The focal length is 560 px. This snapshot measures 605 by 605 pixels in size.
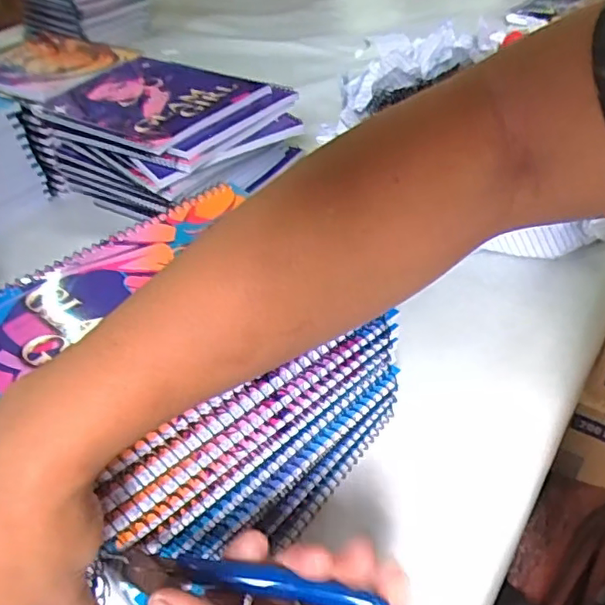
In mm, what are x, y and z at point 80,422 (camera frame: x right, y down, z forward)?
(-70, 38, 176)

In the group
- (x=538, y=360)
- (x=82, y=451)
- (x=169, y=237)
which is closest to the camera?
(x=82, y=451)

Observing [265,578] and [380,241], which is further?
[265,578]

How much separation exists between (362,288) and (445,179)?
0.049 m

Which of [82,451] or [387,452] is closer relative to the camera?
[82,451]

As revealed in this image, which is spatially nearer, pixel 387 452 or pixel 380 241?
pixel 380 241

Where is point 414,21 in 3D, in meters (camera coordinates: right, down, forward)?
(0.207, -0.521, 1.033)

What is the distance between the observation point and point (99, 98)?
56.6 cm

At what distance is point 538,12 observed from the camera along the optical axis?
94.3cm

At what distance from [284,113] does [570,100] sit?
0.379 meters

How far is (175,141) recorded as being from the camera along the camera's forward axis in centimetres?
47.0

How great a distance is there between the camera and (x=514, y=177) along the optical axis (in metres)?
0.206

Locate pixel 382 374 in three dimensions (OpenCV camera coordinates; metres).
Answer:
(0.051, 0.045, 0.352)

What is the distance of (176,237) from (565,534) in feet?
1.185

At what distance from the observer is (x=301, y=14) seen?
1092 millimetres

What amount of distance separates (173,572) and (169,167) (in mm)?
329

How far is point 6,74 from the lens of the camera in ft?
2.085

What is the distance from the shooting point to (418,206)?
0.651ft

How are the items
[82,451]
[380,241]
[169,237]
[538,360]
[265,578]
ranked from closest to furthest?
1. [82,451]
2. [380,241]
3. [265,578]
4. [169,237]
5. [538,360]

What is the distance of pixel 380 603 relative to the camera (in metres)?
0.224

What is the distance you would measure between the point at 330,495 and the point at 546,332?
0.686 feet

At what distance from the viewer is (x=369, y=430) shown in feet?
1.175

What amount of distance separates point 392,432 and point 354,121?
0.341 m
